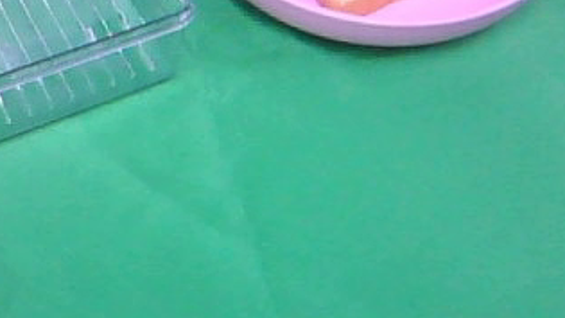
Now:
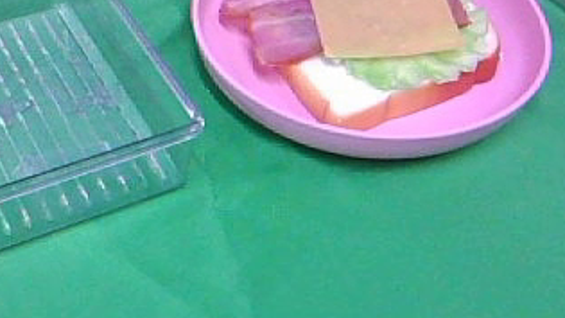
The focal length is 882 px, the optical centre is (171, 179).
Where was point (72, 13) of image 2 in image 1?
out of view
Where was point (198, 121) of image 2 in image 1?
[189, 6]
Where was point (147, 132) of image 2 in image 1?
[135, 17]
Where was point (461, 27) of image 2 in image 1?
out of view
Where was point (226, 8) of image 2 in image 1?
out of view
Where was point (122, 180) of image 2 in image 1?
[109, 72]
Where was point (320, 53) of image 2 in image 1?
out of view
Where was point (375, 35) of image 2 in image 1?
out of view
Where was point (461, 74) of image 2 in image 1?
out of view
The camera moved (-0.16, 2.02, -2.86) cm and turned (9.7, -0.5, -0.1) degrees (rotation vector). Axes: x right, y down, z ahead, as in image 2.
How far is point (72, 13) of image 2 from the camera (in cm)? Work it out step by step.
Match in image 1: out of view, so can't triangulate
Estimated depth ≈ 57.1 cm
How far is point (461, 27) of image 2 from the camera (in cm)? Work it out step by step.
Match in image 1: out of view, so can't triangulate
Estimated depth ≈ 52.7 cm
